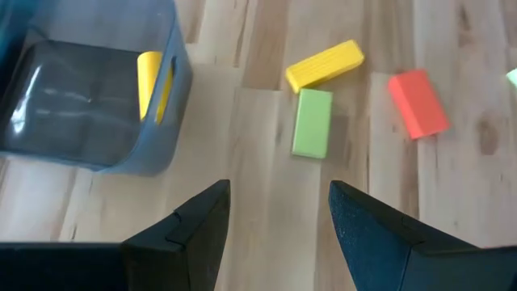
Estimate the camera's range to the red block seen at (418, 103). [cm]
approx. 23.4 centimetres
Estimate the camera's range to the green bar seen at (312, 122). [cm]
approx. 23.3 centimetres
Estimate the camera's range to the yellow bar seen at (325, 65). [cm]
approx. 24.4 centimetres
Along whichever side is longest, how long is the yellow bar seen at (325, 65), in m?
approx. 0.075 metres
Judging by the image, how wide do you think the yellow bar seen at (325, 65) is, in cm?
approx. 2.7 centimetres
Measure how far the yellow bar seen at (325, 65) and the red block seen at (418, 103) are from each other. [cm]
approx. 9.1 centimetres
